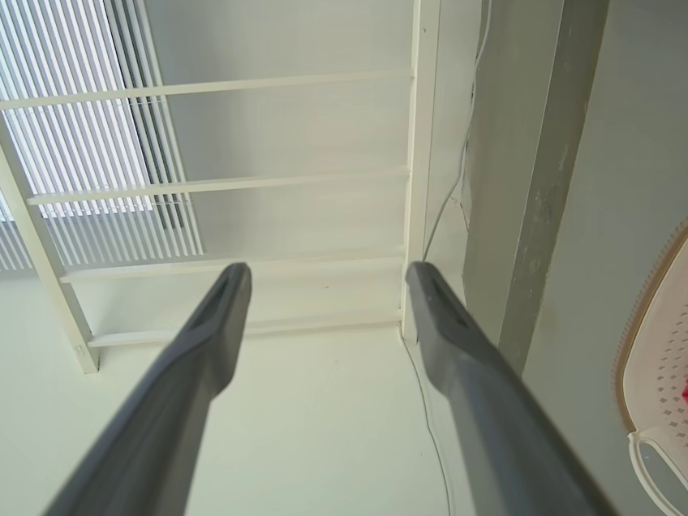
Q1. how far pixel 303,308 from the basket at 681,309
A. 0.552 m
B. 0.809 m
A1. B

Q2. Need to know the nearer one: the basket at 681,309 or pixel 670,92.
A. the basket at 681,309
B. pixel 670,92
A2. A

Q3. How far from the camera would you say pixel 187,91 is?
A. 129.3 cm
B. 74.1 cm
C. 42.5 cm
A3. B

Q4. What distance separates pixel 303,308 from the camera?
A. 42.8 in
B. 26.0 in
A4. A

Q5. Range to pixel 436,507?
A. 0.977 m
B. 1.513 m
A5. A

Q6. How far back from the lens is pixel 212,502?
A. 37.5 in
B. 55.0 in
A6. A

